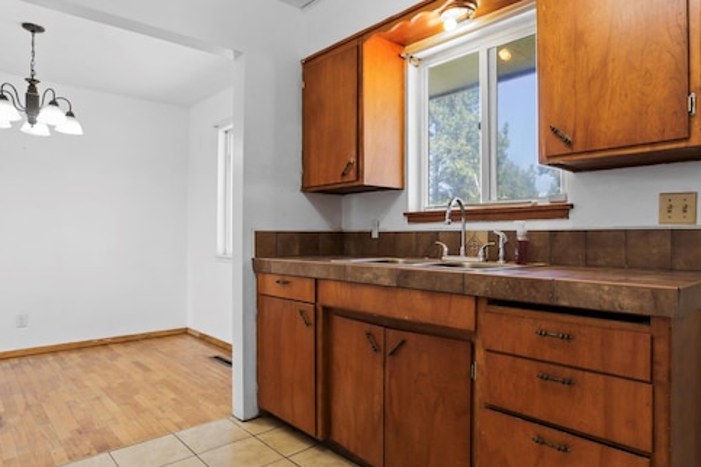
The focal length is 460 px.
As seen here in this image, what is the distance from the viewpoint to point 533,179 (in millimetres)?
2113

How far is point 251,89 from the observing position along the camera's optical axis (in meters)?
2.69

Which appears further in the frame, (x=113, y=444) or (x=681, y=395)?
(x=113, y=444)

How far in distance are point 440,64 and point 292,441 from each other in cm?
217

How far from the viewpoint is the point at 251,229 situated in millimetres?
2664

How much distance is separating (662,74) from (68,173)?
469 cm

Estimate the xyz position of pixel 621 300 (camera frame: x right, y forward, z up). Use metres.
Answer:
(0.69, 1.15, -0.17)

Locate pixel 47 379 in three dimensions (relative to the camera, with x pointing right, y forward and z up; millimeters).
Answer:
(-2255, 3479, -1087)

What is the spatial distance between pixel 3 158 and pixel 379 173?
3.55 meters

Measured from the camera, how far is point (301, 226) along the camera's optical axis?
2.87m

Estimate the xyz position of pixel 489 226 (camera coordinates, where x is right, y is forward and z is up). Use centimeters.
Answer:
(66, 217, 3)

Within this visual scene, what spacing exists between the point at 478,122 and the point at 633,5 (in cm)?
93

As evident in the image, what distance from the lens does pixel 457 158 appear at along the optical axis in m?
2.47

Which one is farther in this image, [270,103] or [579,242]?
[270,103]

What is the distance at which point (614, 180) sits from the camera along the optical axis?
5.75ft

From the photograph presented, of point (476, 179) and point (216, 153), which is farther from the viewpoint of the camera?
point (216, 153)

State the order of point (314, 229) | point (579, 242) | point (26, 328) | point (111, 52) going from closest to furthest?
1. point (579, 242)
2. point (314, 229)
3. point (111, 52)
4. point (26, 328)

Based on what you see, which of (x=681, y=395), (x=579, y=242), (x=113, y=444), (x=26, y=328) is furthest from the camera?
(x=26, y=328)

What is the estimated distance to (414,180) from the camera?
2.65 metres

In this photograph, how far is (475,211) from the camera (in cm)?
220

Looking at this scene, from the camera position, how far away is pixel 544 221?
77.1 inches

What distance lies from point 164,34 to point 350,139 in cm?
110

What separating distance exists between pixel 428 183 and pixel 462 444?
4.82 ft
